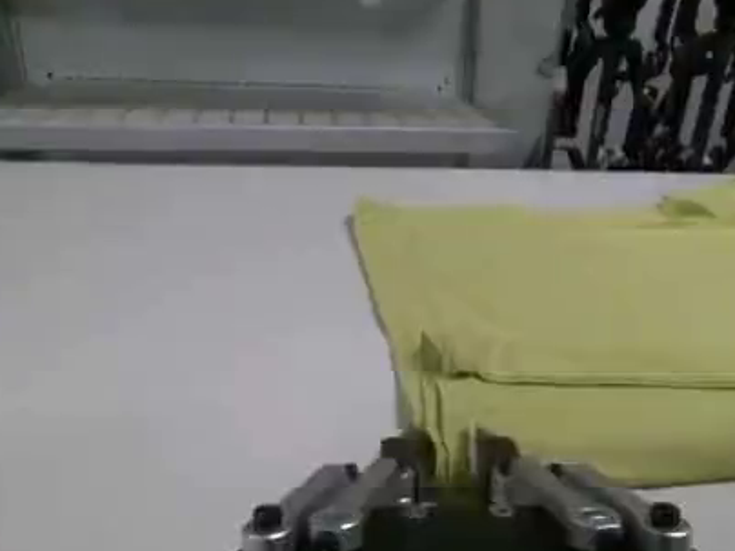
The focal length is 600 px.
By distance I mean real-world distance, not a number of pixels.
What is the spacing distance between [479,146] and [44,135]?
0.677 metres

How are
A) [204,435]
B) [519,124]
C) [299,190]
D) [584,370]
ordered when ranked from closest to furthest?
1. [204,435]
2. [584,370]
3. [299,190]
4. [519,124]

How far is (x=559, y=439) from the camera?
0.757 feet

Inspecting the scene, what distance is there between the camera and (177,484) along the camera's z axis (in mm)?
214

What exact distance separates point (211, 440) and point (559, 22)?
853 millimetres

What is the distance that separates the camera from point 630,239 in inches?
17.25

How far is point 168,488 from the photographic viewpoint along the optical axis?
21.2cm

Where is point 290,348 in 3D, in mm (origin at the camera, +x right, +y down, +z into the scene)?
(-37, 36, 296)

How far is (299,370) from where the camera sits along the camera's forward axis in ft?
0.917

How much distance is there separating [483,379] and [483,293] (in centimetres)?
8.7

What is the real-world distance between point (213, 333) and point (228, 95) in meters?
0.965

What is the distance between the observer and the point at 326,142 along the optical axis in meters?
0.993

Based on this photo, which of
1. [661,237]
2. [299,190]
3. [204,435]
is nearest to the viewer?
[204,435]

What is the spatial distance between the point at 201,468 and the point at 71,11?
1.245 meters

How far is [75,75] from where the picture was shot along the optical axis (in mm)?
1250

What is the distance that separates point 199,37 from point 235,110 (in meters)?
0.277

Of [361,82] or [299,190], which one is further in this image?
[361,82]

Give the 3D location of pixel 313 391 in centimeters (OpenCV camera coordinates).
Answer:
(-2.3, 5.1, 26.4)

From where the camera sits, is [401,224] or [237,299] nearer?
[237,299]

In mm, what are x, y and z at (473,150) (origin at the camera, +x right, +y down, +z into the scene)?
(182, -212, 1019)

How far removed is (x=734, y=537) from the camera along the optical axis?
0.631 feet

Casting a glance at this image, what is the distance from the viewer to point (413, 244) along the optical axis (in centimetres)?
41.5

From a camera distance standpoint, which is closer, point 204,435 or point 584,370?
point 204,435
